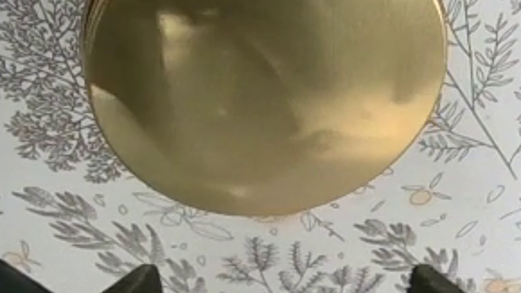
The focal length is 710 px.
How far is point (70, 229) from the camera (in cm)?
29.5
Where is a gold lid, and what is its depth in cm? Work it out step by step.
Location: (263, 44)
Endpoints: (86, 59), (444, 38)
Size in the image = √((444 − 86)² + (59 − 38)²) = 359 px
Physical size ≈ 7.9 cm
Depth = focal length × physical size ÷ size in the image = 710 × 7.9 ÷ 359 = 15.6 cm
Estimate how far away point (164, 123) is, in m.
0.165
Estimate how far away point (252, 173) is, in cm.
18.0
